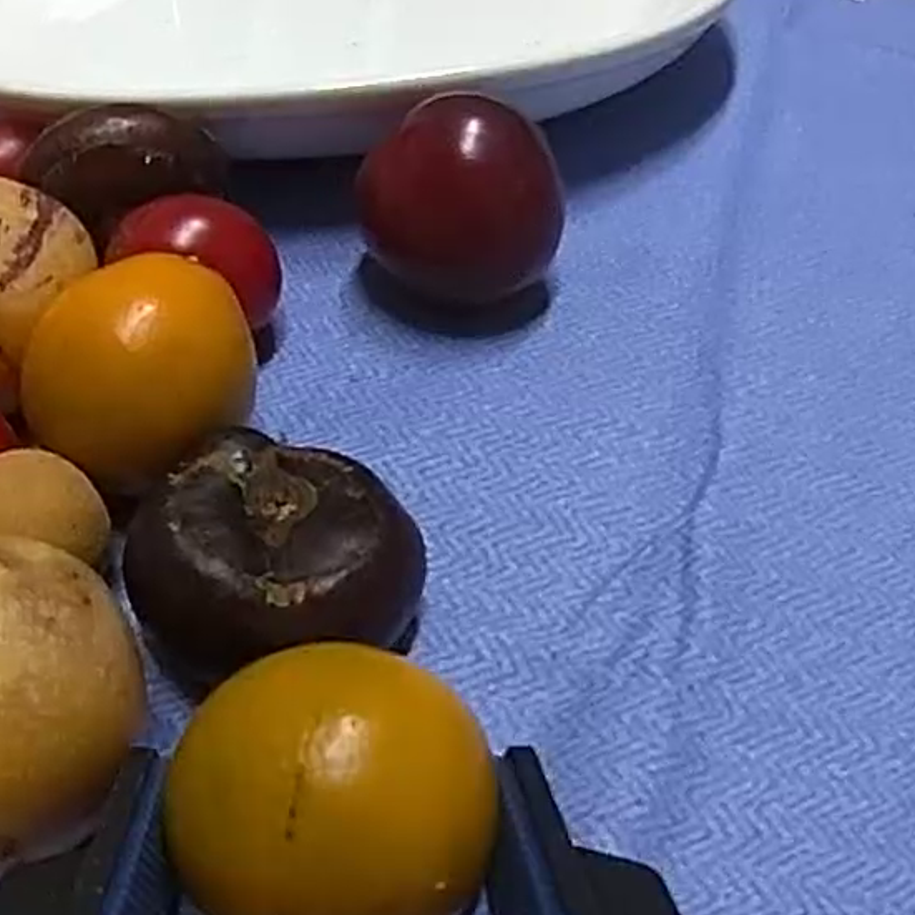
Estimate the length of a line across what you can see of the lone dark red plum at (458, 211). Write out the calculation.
Physical span: about 3.8 cm
Edges: (358, 220), (563, 203)
Span in pixels = sqrt((563 - 358)^2 + (220 - 203)^2) = 206 px
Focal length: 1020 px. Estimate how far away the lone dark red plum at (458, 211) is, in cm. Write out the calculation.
Depth = focal length * physical span / span in pixels = 1020 * 3.8 / 206 = 18.8 cm
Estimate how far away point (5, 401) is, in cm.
17.0
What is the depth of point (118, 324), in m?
0.151
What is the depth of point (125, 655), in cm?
11.8
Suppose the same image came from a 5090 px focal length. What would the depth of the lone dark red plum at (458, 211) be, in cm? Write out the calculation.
Depth = focal length * physical span / span in pixels = 5090 * 3.8 / 206 = 93.9 cm
